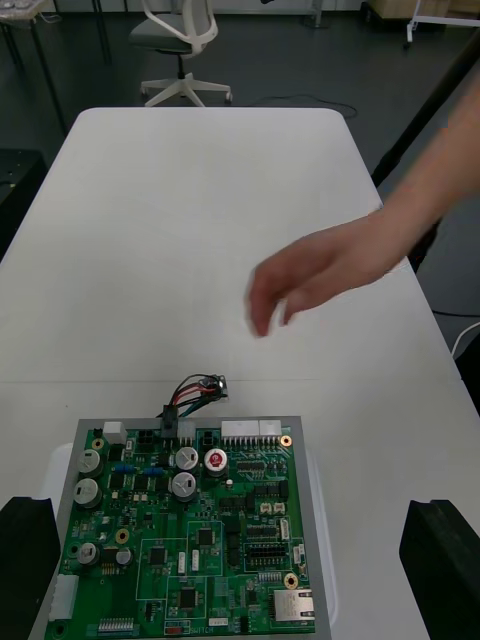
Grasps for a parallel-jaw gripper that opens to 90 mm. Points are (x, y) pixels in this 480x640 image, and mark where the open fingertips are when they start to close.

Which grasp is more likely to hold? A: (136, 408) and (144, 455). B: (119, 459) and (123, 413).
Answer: B

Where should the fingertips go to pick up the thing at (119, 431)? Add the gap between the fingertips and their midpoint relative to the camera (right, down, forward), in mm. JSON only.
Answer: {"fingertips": [[115, 454], [119, 417]], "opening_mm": 32, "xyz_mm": [-96, 95, 324]}

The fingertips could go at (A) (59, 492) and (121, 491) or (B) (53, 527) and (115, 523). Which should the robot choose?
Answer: A

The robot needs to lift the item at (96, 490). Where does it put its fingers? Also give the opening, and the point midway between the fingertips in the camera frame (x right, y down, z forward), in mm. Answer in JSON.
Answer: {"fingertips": [[69, 508], [111, 484]], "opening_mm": 33, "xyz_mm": [-109, 133, 296]}

